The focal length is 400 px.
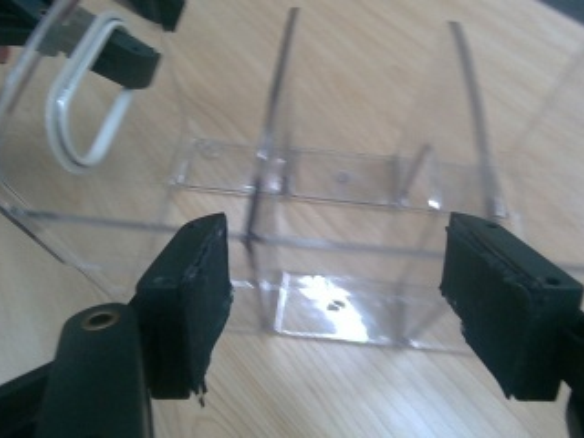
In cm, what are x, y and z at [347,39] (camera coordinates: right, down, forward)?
(5.4, -17.4, 38.2)

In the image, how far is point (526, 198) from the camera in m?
0.29

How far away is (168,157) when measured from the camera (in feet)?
0.95

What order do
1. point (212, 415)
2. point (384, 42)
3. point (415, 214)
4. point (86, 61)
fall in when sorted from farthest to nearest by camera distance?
point (384, 42) > point (415, 214) > point (212, 415) > point (86, 61)

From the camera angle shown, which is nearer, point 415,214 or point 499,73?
point 415,214

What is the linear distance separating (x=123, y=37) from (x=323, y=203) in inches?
6.21

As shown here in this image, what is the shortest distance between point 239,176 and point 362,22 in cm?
22.4

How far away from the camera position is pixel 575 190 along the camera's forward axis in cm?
29.0

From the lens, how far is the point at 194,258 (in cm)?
7.7

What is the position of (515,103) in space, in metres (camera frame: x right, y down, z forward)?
(0.194, -0.101, 0.338)

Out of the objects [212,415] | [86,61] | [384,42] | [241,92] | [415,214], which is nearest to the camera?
[86,61]

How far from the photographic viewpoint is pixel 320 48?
1.224ft

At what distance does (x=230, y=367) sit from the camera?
0.22 m

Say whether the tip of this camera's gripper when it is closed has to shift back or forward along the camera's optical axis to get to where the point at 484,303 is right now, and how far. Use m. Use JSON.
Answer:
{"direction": "back", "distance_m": 0.033}

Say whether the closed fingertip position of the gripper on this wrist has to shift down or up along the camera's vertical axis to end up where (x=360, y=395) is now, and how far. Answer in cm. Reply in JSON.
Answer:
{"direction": "down", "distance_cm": 9.0}

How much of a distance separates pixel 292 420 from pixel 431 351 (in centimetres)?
8.8

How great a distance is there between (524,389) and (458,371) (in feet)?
0.56

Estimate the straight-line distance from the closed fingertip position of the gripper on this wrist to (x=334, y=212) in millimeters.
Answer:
167

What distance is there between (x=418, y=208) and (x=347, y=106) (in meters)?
0.11

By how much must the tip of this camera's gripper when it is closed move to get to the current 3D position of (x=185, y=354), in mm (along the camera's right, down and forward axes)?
(-31, 18, -42)

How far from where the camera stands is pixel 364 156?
0.999 ft

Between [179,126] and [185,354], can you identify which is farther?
[179,126]

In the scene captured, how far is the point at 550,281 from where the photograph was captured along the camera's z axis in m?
0.07

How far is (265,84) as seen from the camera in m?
0.35

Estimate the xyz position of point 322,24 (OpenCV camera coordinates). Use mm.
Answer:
(30, -194, 394)

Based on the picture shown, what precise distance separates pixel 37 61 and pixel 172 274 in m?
0.14

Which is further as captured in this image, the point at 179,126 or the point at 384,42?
the point at 384,42
